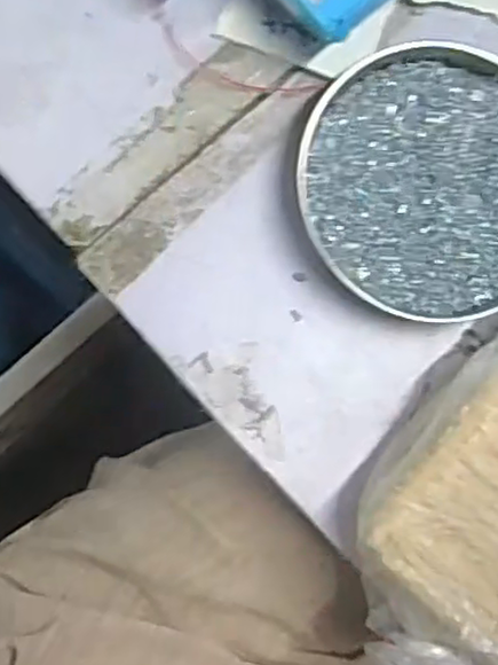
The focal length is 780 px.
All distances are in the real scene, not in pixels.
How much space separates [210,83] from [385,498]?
8.75 inches

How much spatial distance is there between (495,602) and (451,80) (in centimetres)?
26.2

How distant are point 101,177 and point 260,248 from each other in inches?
3.41

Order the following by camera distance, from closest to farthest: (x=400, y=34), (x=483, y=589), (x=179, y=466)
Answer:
1. (x=483, y=589)
2. (x=400, y=34)
3. (x=179, y=466)

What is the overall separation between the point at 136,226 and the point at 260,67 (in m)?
0.103

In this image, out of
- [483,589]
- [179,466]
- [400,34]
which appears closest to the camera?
[483,589]

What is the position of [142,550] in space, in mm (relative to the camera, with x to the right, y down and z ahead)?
(-60, 123, 436)

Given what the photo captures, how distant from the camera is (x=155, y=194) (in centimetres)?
39.5

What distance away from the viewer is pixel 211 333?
396mm

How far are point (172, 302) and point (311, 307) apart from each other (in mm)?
71

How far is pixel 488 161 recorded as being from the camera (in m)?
0.407

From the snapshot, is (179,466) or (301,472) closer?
(301,472)

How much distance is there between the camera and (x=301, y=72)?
1.341 ft

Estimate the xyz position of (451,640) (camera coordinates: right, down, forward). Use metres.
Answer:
(0.096, 0.146, 0.364)

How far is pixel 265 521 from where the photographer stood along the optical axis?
17.27 inches

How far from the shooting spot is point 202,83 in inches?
15.74

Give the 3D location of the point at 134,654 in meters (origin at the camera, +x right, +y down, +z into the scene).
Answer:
(-0.061, 0.172, 0.414)

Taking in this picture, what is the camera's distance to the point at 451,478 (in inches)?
14.81

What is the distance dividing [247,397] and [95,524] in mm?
142

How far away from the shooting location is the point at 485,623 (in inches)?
14.45

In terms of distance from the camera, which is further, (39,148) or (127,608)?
(127,608)

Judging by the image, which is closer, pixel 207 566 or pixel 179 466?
pixel 207 566

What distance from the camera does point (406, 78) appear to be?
1.329 feet
